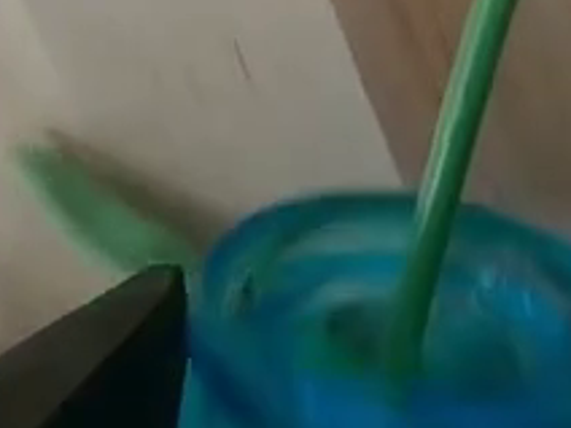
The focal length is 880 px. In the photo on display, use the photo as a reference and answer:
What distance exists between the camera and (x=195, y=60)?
11.5 cm

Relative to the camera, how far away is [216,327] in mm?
100

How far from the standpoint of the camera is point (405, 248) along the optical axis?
105 mm

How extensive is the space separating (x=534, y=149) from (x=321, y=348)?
0.039 m

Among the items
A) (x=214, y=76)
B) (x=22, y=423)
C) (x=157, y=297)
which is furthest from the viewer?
(x=214, y=76)

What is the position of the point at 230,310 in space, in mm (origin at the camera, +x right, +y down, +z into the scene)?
(-6, 11, 101)

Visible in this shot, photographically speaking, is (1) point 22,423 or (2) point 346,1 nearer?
(1) point 22,423

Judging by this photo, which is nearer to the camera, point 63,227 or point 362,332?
point 362,332

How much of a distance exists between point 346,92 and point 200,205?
0.086 feet

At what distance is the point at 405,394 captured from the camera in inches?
3.66

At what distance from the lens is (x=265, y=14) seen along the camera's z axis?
11.1 cm

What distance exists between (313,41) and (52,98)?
1.45 inches

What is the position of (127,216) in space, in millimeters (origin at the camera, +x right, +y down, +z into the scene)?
(-22, 0, 124)

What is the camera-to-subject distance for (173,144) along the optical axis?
120 mm

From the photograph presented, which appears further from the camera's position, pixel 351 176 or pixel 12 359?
pixel 351 176

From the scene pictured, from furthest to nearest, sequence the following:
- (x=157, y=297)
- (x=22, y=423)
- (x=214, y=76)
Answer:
(x=214, y=76) → (x=157, y=297) → (x=22, y=423)

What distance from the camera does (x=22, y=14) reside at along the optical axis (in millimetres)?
116

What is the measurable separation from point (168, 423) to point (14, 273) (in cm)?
4.5

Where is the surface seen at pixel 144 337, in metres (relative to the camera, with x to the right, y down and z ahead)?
(-0.014, 0.012, 0.087)

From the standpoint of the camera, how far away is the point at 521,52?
0.353ft

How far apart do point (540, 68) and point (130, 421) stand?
65mm

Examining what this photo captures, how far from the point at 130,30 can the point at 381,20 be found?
3.3 cm

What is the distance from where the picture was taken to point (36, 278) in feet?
0.431
